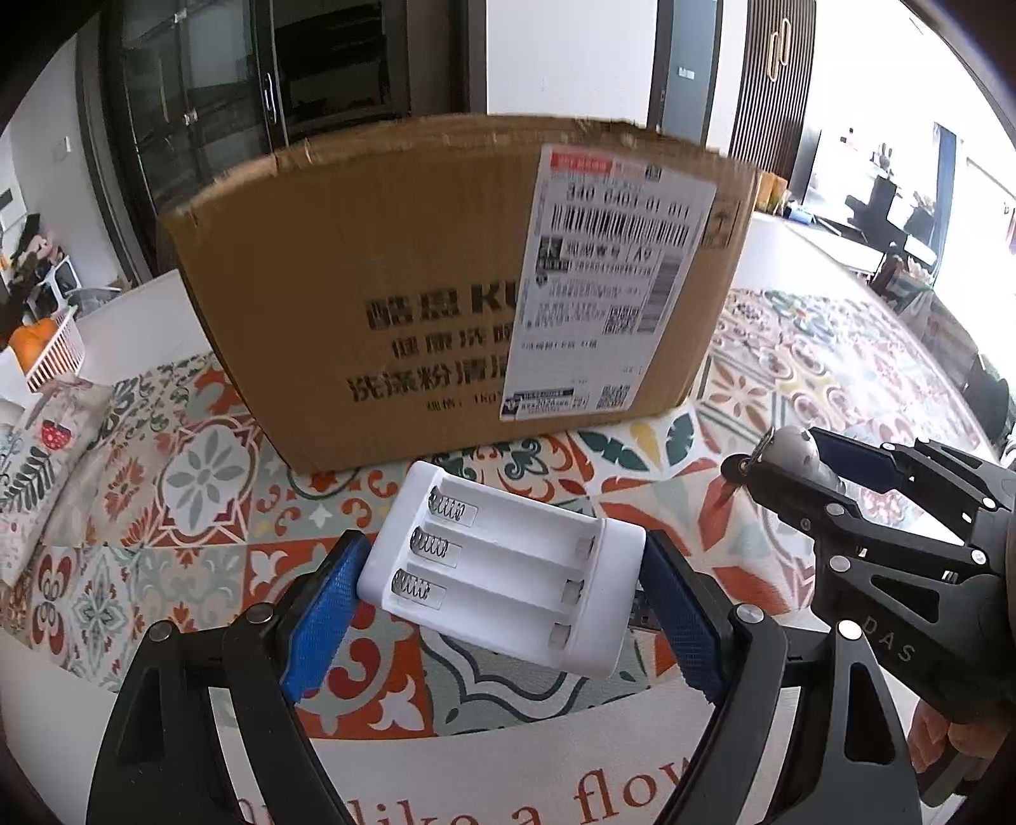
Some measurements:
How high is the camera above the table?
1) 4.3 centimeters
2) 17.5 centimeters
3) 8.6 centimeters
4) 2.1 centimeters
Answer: 2)
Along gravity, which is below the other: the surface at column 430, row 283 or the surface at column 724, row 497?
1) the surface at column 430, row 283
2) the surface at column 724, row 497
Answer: 2)
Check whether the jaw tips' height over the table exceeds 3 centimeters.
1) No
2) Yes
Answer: 2)
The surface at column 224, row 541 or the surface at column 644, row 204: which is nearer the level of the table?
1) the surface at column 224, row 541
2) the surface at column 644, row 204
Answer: 1)
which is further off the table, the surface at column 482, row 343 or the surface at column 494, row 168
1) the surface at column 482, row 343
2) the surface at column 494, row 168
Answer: 2)
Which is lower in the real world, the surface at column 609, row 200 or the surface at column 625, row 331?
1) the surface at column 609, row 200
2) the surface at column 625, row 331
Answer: 2)
